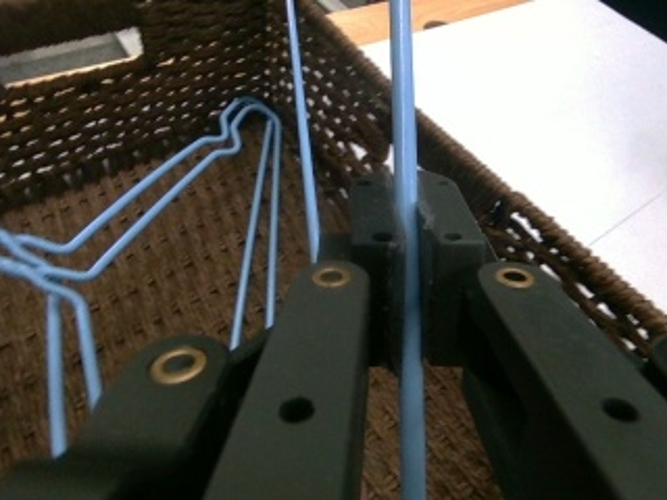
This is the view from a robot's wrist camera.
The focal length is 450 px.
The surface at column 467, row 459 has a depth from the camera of 9.4 in.
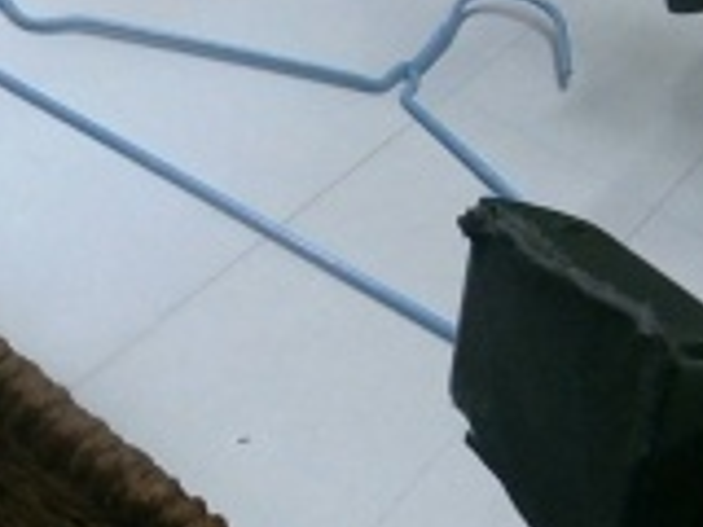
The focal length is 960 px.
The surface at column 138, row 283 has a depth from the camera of 12.0 in.
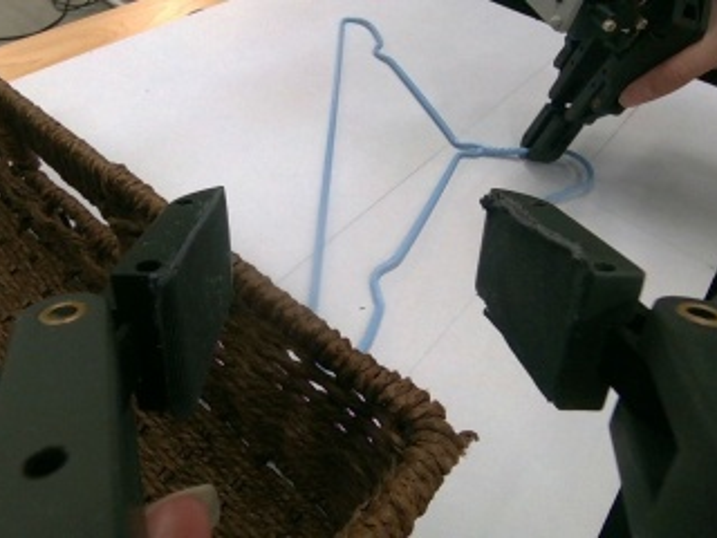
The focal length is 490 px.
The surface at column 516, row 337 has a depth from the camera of 4.0 in.
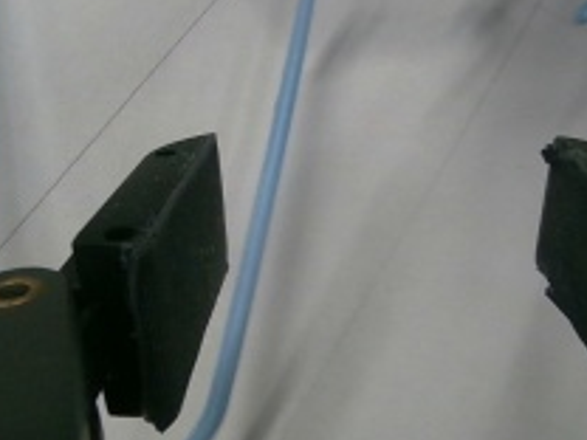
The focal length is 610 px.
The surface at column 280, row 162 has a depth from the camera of 7.2 in.
